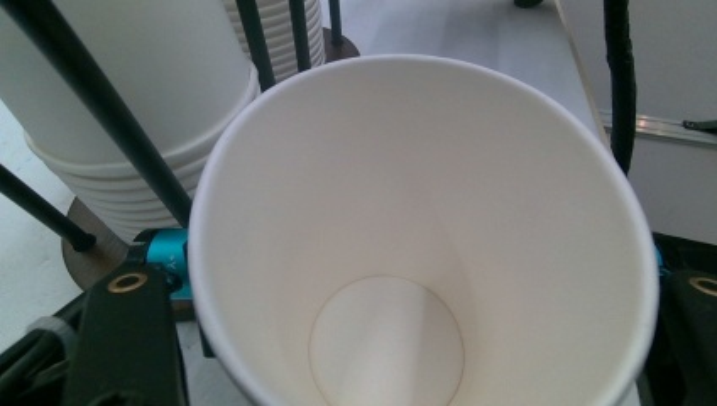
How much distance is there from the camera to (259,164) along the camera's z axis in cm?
7.3

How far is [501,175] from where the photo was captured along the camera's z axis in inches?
3.35

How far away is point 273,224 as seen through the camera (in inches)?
3.20

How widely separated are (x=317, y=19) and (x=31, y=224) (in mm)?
170

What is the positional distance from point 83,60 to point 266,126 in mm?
35

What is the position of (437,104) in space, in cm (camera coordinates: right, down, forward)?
(1.8, -2.2, 8.3)

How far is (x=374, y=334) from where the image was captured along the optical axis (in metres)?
0.12

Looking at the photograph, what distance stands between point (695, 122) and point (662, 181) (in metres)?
0.31

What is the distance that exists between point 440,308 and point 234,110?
0.305 feet

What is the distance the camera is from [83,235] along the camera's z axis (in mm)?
145

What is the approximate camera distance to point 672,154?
1089mm

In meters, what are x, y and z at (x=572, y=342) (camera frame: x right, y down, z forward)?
(0.038, 0.025, 0.064)

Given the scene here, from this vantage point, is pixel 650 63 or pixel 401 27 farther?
pixel 650 63

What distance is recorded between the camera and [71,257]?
0.14 meters

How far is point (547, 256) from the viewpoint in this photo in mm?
78

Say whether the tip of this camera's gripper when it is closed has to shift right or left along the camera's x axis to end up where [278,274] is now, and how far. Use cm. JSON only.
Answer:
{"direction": "left", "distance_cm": 2.9}

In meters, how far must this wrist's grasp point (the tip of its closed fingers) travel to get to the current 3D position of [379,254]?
0.009

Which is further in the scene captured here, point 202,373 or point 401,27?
point 401,27

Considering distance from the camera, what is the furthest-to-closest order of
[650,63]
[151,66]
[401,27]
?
[650,63] → [401,27] → [151,66]

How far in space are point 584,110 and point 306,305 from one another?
20.0 cm

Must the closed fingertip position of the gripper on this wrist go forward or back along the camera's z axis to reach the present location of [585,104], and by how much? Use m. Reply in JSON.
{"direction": "forward", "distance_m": 0.104}

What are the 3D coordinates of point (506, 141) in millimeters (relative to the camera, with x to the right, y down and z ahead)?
(33, -14, 81)

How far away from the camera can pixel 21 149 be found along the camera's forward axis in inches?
7.80

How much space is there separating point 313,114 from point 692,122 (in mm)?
1528

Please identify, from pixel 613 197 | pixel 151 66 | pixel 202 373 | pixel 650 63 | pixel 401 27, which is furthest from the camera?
pixel 650 63

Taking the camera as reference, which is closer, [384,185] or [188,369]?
[384,185]

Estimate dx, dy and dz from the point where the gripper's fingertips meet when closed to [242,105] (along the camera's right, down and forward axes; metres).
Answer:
(-0.049, -0.040, 0.010)
